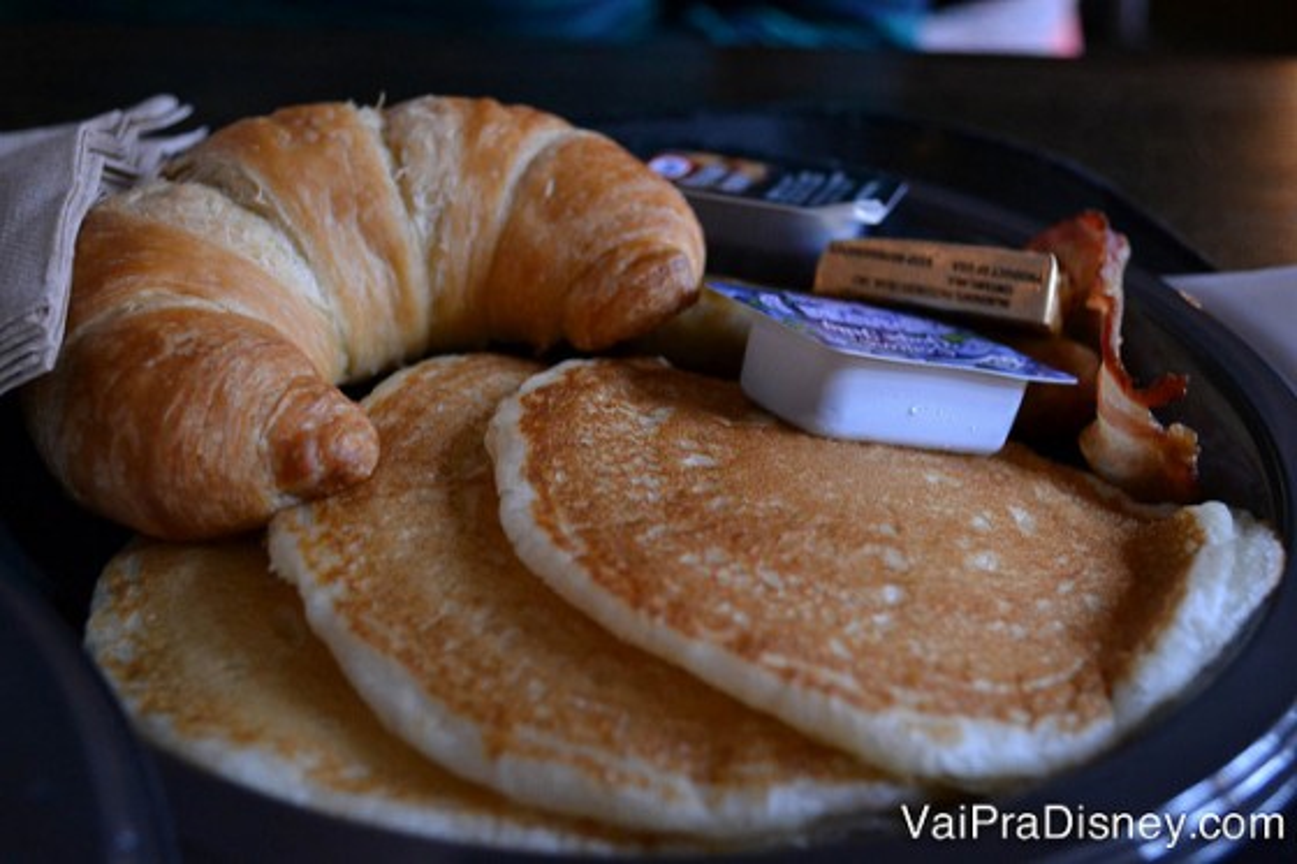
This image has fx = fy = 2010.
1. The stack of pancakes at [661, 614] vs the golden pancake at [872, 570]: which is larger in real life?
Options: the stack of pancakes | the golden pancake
the stack of pancakes
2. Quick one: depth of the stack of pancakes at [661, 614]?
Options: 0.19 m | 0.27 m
0.27 m
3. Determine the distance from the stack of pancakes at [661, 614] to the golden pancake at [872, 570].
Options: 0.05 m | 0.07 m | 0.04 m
0.04 m
